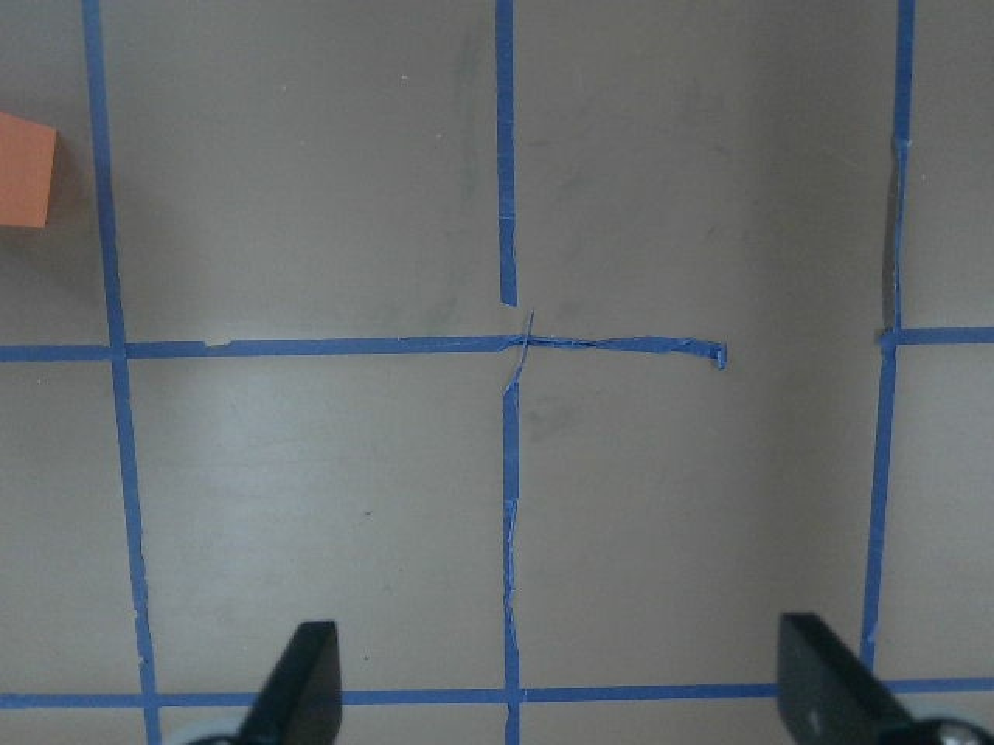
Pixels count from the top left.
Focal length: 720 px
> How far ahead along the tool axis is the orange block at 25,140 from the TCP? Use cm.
Around 25.8 centimeters.
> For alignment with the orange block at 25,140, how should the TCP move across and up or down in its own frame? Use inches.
11.1 inches left / 6.4 inches up.
